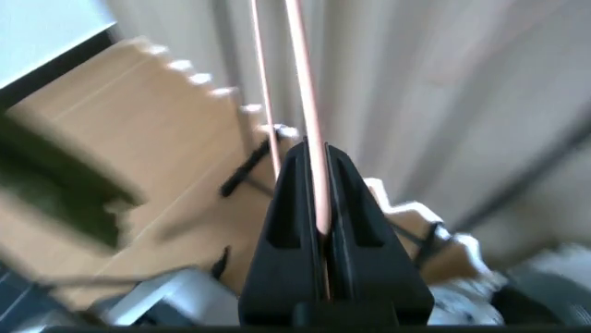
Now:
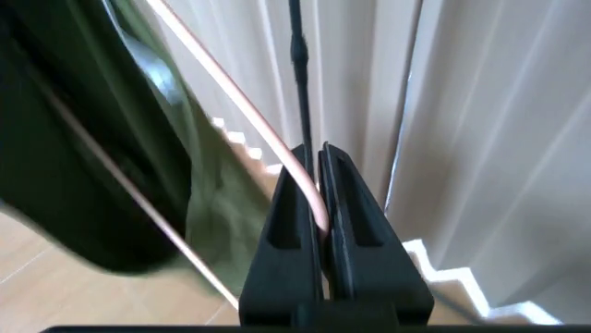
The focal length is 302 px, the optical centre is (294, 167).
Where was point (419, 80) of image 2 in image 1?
out of view
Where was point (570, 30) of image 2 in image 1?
out of view
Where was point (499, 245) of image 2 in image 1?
[402, 149]
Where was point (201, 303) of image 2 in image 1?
[147, 207]
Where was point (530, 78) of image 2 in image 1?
out of view
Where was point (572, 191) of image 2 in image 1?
[447, 90]
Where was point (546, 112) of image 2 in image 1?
[422, 13]
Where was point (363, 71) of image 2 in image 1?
out of view
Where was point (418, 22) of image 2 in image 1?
out of view
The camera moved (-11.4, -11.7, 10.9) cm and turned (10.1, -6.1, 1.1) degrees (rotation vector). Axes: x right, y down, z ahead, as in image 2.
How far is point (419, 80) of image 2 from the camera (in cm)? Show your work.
Match in image 1: out of view, so can't triangulate
Depth ≈ 63.6 cm
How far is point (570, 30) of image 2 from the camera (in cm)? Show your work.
Match in image 1: out of view, so can't triangulate
Depth ≈ 42.8 cm
